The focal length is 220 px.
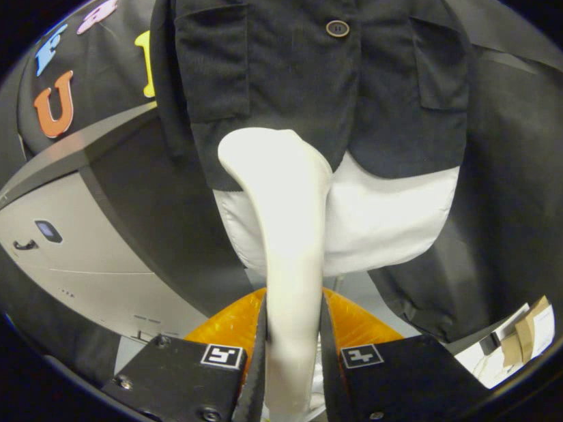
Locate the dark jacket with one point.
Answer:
(319, 77)

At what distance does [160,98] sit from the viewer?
20.6cm

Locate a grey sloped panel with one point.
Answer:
(87, 241)

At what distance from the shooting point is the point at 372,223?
0.874 feet

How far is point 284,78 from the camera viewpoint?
6.72 inches

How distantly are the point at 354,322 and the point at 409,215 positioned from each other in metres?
0.224

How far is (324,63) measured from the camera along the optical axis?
159 millimetres

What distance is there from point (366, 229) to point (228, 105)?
23.5 cm

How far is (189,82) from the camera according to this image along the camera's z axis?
6.73 inches

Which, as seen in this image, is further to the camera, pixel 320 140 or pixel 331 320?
pixel 320 140

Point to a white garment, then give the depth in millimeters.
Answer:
[394, 219], 264 millimeters

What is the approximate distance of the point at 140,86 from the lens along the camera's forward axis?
0.505 meters

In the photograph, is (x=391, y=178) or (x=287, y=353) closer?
(x=287, y=353)

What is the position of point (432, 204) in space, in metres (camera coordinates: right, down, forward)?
(0.213, -0.009, 0.259)

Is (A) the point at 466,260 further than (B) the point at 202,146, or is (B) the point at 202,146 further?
(A) the point at 466,260

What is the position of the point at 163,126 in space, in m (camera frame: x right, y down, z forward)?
(-0.152, -0.119, 0.228)

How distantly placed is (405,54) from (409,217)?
0.802 feet

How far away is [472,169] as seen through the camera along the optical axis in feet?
1.426

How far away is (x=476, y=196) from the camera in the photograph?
0.451m
